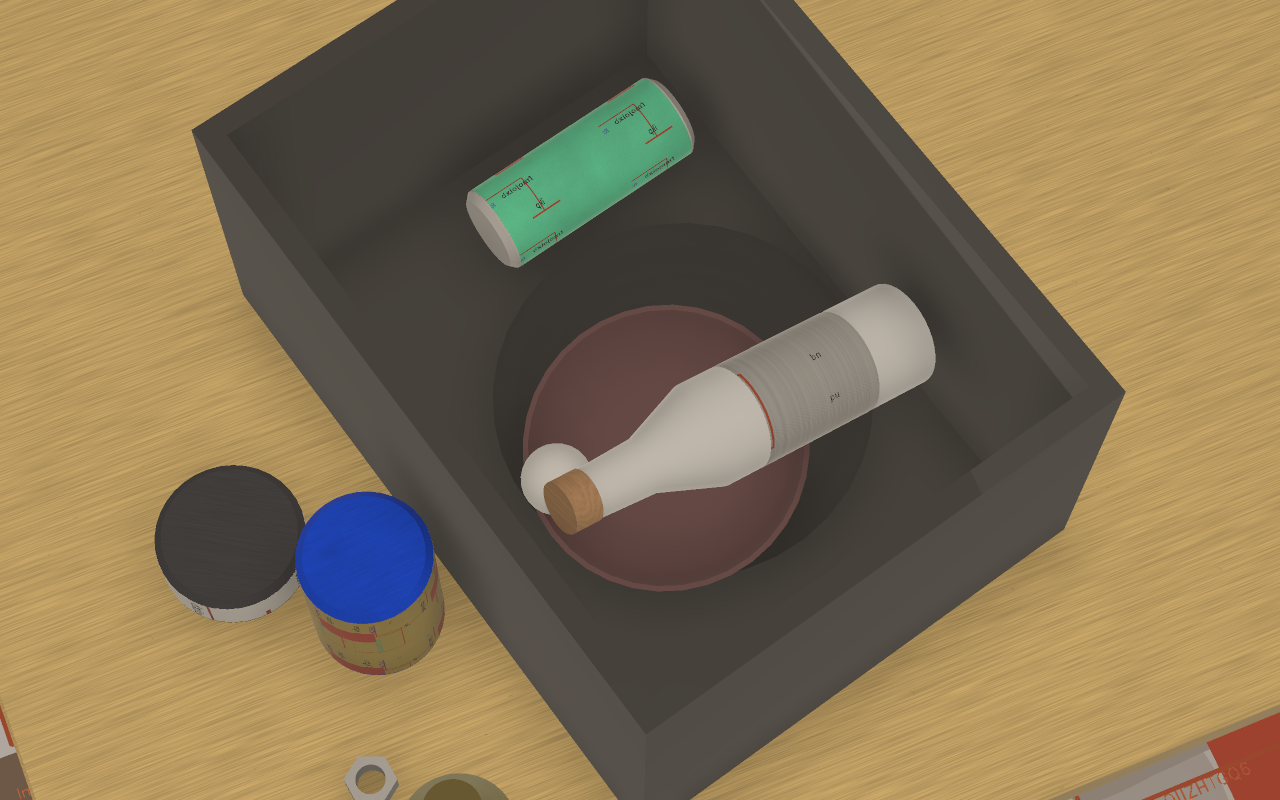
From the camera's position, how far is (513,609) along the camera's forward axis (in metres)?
1.526

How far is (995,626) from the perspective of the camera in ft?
5.397

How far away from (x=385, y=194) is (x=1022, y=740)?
0.483 metres

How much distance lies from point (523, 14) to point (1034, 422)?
1.190ft

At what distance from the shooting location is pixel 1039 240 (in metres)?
1.731

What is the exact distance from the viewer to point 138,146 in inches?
68.88

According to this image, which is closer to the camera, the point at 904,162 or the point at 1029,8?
the point at 904,162

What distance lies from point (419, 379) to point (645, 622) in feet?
0.649

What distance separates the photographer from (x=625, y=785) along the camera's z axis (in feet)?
5.091

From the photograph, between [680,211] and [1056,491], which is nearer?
[1056,491]

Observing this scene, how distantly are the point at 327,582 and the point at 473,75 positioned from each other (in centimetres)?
30.7

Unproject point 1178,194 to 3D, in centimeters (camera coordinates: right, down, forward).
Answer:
(32.4, -12.3, 174.2)

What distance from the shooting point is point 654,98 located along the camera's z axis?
1.701 metres

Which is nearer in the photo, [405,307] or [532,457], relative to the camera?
[532,457]

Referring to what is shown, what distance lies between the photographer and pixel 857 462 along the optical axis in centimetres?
165.1

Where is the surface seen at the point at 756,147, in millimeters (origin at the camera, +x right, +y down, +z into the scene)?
(68, -148, 1694)

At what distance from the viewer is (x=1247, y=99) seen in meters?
1.765

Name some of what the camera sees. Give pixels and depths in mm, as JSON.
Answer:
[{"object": "bottle", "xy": [757, 406], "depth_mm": 1527}]
